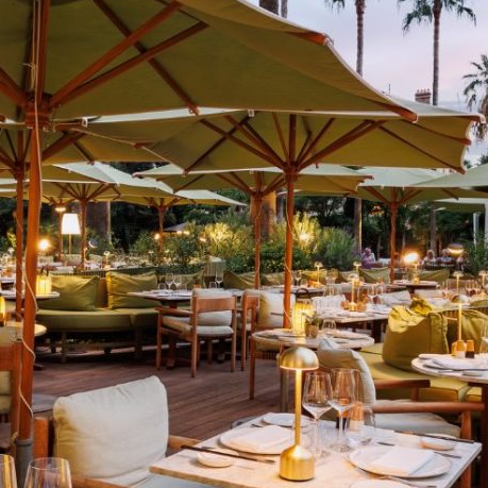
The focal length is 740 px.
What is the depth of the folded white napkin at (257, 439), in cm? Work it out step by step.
Edges: (223, 439), (292, 439)
Real span ≈ 27.3 cm
Span in the image = 292 − 223 = 69 px
Depth = focal length × real span ÷ span in the image = 740 × 27.3 ÷ 69 = 292.8 cm
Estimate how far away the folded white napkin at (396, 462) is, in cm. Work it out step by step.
Edges: (365, 467), (434, 455)
Real span ≈ 24.9 cm
Span in the image = √((434 − 365)² + (467 − 455)²) = 70 px
Depth = focal length × real span ÷ span in the image = 740 × 24.9 ÷ 70 = 263.2 cm
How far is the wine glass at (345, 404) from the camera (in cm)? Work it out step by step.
Edges: (344, 367), (347, 451)
Real span ≈ 29.7 cm
Span in the image = √((347 − 344)² + (451 − 367)²) = 84 px
Depth = focal length × real span ÷ span in the image = 740 × 29.7 ÷ 84 = 261.6 cm
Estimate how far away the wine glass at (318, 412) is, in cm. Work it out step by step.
Edges: (318, 368), (318, 457)
Real span ≈ 31.6 cm
Span in the image = 457 − 368 = 89 px
Depth = focal length × real span ÷ span in the image = 740 × 31.6 ÷ 89 = 262.7 cm
